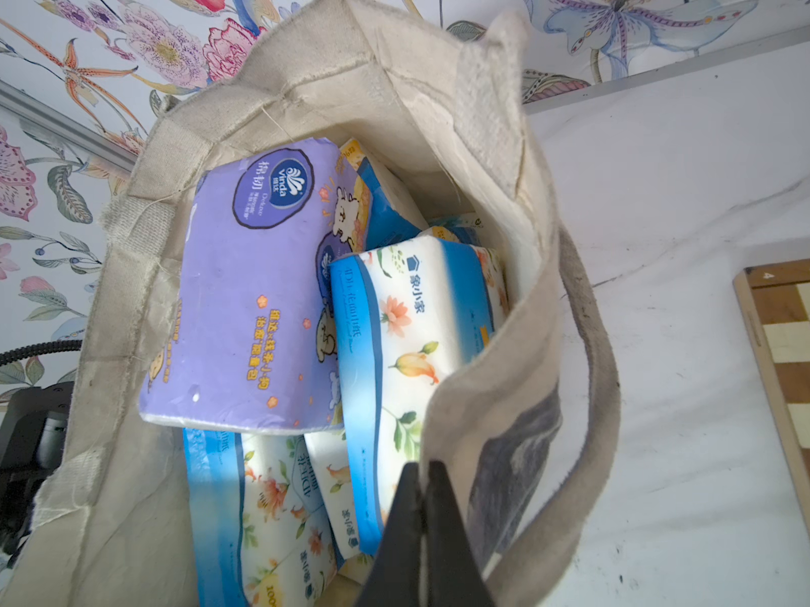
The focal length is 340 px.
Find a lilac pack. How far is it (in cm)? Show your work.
Position in the image: (245, 367)
Opposite edges: (234, 431), (279, 148)
Apparent span = sqrt((279 - 234)^2 + (431 - 148)^2) = 287 px
True span ≈ 13.2 cm
Distance from the camera = focal length * true span / apparent span = 340 * 13.2 / 287 = 15.6 cm
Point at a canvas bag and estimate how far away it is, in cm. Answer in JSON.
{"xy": [357, 70], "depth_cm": 16.6}
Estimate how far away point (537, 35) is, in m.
0.390
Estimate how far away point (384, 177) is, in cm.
21.4
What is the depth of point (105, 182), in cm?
69.6
